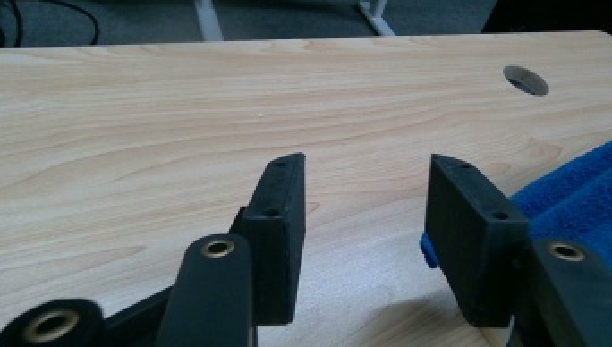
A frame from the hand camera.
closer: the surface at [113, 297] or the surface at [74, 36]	the surface at [113, 297]
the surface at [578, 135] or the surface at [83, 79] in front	the surface at [83, 79]
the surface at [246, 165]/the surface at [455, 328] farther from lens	the surface at [246, 165]
